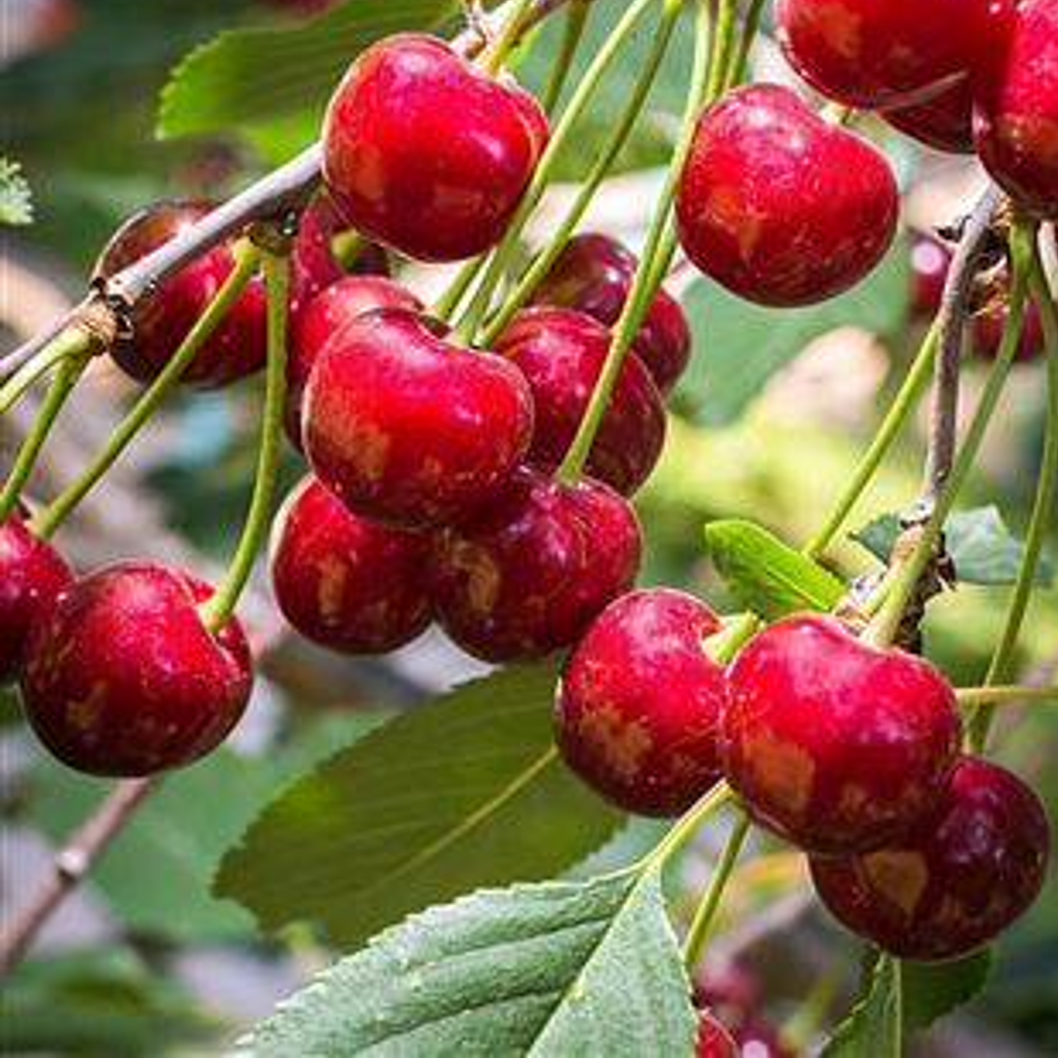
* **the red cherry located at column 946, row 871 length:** 0.020 meters
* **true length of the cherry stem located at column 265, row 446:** 0.036 meters
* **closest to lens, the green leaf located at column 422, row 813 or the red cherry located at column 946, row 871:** the red cherry
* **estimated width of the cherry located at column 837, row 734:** 0.020 meters
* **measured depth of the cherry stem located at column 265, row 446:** 0.377 meters
